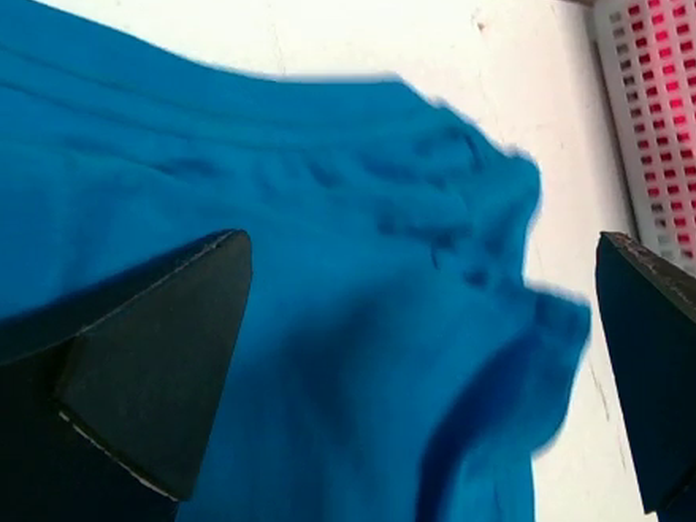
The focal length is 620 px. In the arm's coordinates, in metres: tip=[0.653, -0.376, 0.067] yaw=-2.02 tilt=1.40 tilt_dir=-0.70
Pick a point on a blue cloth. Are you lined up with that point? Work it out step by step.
Blue cloth: pixel (49, 145)
Spot straight below the gripper: (284, 269)
Offset right in the image ≈ -0.066 m
Offset up in the image ≈ 0.013 m
Image right, in the arm's axes = (cos(yaw), sin(yaw)) = (cos(-2.02), sin(-2.02)) = (-0.434, -0.901)
Image up, in the arm's axes = (-sin(yaw), cos(yaw)) = (0.901, -0.434)
Move = offset right · image right + offset up · image up = -0.066 · (-0.434, -0.901) + 0.013 · (0.901, -0.434) = (0.040, 0.054) m
Goal = tip + move = (0.653, -0.376) + (0.040, 0.054) = (0.693, -0.322) m
Distance to move = √(0.040² + 0.054²) = 0.067 m
Lined up (within 0.02 m)? 0.067 ≥ 0.02, so no
